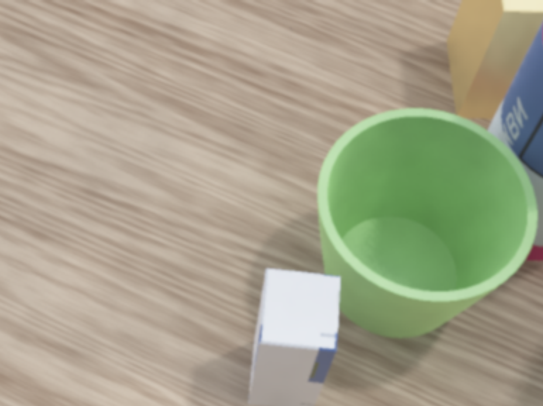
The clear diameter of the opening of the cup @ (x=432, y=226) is 77 mm.
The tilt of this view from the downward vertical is 30°.
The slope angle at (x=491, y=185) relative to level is 81°.
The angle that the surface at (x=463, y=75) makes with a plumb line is 0°.
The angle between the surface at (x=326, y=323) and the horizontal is 0°.
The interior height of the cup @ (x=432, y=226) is 64 mm.
